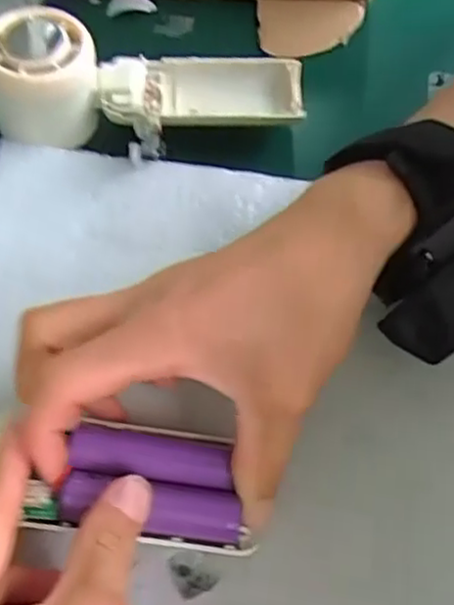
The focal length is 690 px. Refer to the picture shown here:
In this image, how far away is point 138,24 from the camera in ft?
1.397

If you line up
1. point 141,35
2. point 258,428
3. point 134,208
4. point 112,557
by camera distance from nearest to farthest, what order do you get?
point 112,557
point 258,428
point 134,208
point 141,35

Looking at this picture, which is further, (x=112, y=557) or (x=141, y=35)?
(x=141, y=35)

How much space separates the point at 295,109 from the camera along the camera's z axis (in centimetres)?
36.1

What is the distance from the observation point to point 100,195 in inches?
13.61

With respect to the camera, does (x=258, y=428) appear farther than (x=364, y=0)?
No

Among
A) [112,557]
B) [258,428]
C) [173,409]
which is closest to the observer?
[112,557]

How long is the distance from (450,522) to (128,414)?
0.426 feet

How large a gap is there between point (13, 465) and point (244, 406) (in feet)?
0.265

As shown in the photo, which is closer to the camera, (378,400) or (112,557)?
(112,557)

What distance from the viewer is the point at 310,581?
0.859ft

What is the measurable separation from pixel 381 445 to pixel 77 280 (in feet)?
0.509

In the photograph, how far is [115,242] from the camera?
1.093 feet

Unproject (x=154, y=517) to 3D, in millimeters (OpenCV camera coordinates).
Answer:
(-26, 78, 252)

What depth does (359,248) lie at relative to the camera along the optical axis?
0.248 m

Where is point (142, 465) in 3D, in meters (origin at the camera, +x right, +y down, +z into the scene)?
(-0.032, 0.061, 0.261)

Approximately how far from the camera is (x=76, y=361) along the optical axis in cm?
23.6

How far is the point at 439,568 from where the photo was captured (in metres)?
0.265

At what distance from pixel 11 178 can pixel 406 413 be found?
8.70 inches

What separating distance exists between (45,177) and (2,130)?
0.139 ft

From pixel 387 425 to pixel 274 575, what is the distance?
7.6 cm

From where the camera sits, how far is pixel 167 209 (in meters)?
0.343

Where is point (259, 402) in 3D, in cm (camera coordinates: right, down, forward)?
(1.1, 3.5, 24.6)
